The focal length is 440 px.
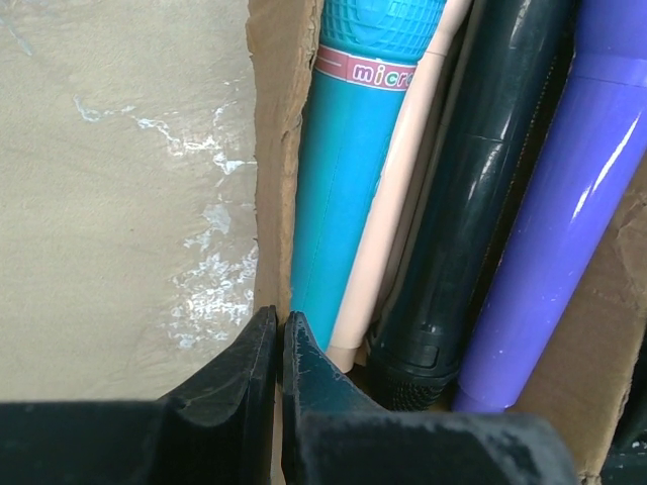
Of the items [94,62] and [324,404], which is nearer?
[324,404]

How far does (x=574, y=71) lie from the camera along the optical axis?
0.564 feet

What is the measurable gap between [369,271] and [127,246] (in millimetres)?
163

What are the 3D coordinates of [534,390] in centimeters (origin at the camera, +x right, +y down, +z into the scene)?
(10.8, 7.6, 22.6)

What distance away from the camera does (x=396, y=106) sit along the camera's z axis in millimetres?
161

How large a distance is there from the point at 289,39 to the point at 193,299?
200 millimetres

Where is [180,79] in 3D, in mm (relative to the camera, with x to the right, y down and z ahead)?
(-85, -97, 255)

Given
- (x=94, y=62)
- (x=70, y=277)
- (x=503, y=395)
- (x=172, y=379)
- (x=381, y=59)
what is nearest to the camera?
(x=381, y=59)

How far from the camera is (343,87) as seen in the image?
153 millimetres

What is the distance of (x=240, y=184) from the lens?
0.898 feet

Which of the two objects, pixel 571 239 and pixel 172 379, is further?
pixel 172 379

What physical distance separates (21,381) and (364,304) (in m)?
0.247

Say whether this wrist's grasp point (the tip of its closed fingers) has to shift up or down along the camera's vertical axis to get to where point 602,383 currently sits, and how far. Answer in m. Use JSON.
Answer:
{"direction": "down", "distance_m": 0.039}

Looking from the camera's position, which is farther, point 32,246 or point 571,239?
point 32,246

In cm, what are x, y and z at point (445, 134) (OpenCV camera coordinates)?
(5.2, -4.6, 18.8)

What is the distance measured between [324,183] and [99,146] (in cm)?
16.7

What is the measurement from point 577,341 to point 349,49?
171mm

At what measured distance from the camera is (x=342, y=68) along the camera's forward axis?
0.492 ft

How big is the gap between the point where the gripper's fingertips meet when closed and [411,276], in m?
0.083

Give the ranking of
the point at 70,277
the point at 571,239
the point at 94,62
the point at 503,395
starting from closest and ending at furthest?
the point at 571,239
the point at 503,395
the point at 94,62
the point at 70,277

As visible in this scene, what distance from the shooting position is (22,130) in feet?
0.824

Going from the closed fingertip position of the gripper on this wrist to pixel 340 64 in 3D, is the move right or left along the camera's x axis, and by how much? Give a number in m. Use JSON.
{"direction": "right", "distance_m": 0.019}

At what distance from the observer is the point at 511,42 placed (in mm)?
168

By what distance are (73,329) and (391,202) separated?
229 mm

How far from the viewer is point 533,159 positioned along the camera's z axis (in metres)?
0.199

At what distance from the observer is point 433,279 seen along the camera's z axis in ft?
0.668

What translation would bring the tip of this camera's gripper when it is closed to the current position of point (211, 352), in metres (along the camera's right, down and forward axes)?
(-0.064, 0.051, 0.150)
